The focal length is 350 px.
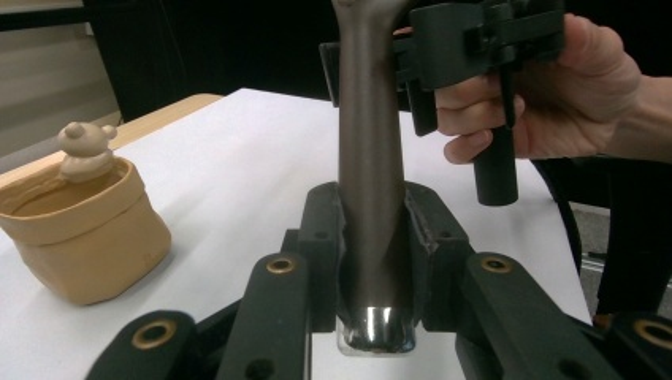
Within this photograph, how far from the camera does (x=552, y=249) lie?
290mm

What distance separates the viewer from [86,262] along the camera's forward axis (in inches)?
8.25

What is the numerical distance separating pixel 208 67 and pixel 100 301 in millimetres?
1135

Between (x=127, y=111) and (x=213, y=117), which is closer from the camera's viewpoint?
(x=213, y=117)

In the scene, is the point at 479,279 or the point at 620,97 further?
the point at 620,97

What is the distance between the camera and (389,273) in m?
0.081

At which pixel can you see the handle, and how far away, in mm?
[373, 159], 85 mm

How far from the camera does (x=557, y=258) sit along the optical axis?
0.920 ft

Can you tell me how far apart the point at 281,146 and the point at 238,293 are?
22.9 centimetres

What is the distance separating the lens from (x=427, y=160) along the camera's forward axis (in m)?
0.414

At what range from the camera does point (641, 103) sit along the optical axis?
0.722ft

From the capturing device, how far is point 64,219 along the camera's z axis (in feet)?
0.627

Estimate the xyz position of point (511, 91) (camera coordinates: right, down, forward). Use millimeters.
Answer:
(77, -44, 151)

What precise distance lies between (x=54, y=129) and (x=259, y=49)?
877 mm

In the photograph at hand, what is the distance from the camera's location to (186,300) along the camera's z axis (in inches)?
9.26

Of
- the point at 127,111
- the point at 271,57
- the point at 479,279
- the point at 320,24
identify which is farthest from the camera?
the point at 127,111

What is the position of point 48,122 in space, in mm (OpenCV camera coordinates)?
(-1080, -255, 1277)

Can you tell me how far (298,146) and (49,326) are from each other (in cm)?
29.3
